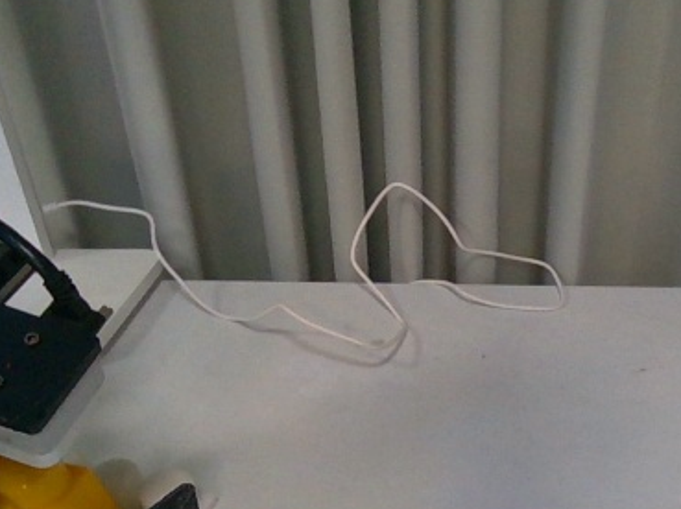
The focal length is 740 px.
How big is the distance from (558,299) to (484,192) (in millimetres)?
103

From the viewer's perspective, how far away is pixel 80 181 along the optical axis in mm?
677

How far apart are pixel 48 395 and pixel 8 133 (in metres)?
0.39

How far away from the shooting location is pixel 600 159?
1.900 ft

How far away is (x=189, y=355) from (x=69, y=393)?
267 millimetres

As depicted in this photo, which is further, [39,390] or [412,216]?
[412,216]

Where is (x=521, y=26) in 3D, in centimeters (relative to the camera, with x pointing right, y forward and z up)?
(13.5, 55.6, 16.9)

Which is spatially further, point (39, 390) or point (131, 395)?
point (131, 395)

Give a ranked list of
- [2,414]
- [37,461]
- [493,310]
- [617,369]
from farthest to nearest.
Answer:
[493,310] > [617,369] > [37,461] > [2,414]

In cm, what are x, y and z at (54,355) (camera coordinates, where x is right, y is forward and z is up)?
(-9.9, 26.5, -3.6)

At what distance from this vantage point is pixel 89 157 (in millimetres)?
672

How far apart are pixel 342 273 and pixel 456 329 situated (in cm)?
13.5

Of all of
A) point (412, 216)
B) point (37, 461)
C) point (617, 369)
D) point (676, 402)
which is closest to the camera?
point (37, 461)

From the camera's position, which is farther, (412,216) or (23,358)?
(412,216)

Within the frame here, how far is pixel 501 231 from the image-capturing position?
2.029 feet

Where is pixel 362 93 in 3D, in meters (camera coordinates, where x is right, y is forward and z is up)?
(0.019, 0.594, 0.125)

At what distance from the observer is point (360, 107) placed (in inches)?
23.57

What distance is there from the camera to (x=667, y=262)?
0.63 m

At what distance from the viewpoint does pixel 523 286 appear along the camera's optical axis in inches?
23.11

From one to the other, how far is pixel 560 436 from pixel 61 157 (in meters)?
0.48

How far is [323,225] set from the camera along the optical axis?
0.65 m

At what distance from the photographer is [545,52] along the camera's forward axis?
1.854ft

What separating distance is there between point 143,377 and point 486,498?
0.25 metres
